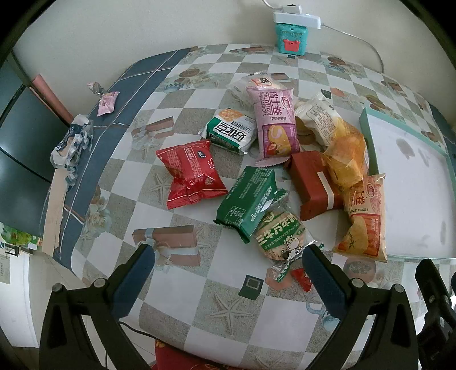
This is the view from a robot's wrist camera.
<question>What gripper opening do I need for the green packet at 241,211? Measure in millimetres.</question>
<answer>around 43 millimetres</answer>
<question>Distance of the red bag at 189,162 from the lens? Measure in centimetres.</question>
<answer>around 19.1 centimetres</answer>
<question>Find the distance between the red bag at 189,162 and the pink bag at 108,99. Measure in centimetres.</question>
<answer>around 36.6 centimetres</answer>
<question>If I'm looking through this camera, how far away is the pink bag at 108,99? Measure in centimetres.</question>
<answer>around 32.5 centimetres</answer>
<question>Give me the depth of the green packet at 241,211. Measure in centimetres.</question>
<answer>around 16.2 centimetres</answer>
